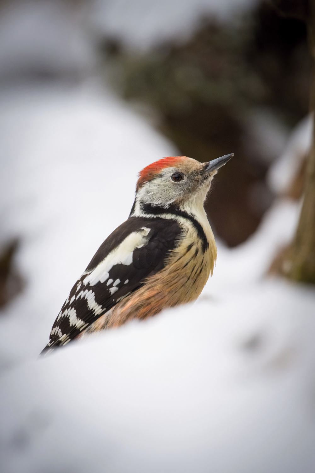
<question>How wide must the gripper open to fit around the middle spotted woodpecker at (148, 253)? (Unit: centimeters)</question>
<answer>~6 centimeters</answer>
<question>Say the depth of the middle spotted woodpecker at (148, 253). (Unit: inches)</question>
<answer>~11 inches</answer>
